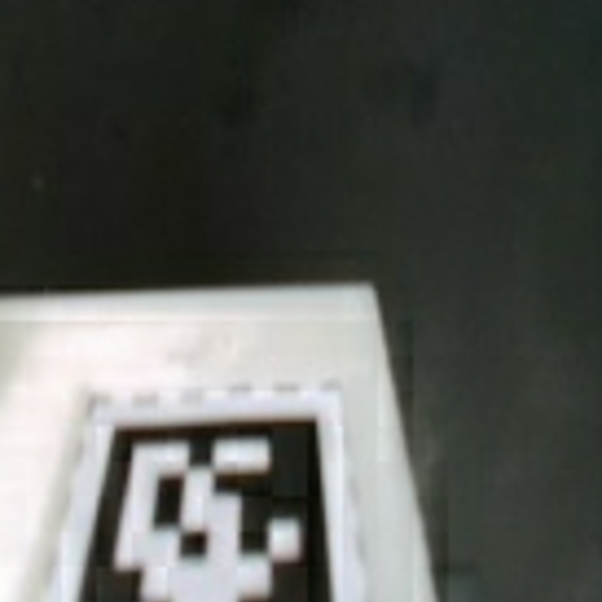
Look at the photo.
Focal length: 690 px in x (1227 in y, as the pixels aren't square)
Operator: Need depth of point <151, 410> from the camera. I need it in millimeters.
Robot: I'd say 82 mm.
Operator: How far away from the viewer does point <564, 103> sit, in millimeters?
Robot: Its depth is about 136 mm.
Operator: How far off is point <551, 204> from whoever took this picture, in millimeters?
Robot: Looks like 140 mm.
Operator: How far does the camera sit from point <595, 419>, in millimeters?
Robot: That's 150 mm.
Operator: Depth of point <485, 292> from the viewer, in millimeters?
Robot: 143 mm, roughly.
